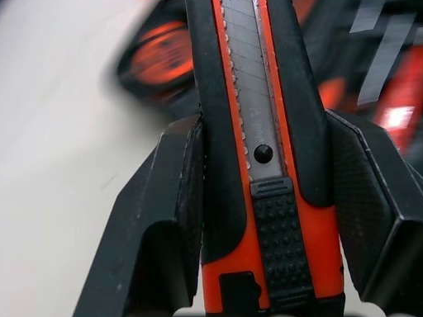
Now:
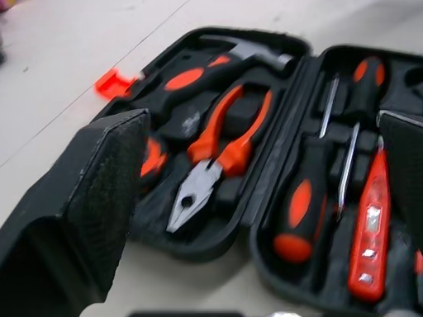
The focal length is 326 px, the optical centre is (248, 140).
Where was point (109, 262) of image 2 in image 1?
on the gripper
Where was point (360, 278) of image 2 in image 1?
hidden
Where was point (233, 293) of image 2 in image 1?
hidden
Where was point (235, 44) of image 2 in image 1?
out of view
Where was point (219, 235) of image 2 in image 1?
hidden
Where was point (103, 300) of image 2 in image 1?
on the gripper
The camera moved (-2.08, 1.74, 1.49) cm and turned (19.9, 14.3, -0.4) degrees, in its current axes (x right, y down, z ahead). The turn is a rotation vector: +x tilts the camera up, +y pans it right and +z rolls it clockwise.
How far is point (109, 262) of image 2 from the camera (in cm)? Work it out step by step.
Match in image 1: it moves with the camera, so can't triangulate
Depth by eye ~ 7.0 cm
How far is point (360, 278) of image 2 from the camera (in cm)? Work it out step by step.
Match in image 1: hidden, so can't triangulate
Depth by eye ~ 17.3 cm
